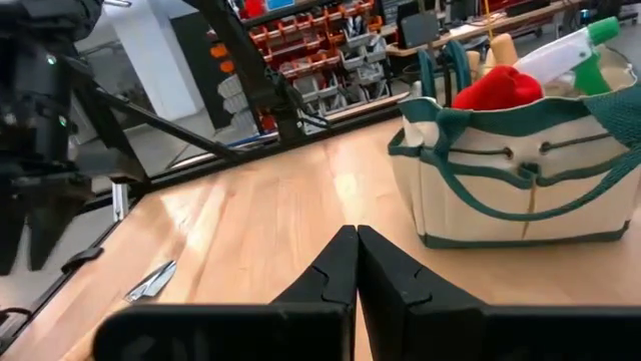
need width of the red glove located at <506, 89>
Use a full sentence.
A grasp on the red glove located at <506, 89> requires a jaw opening of about 30 millimetres.
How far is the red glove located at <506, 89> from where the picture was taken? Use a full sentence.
The distance from the camera to the red glove located at <506, 89> is 224 millimetres.
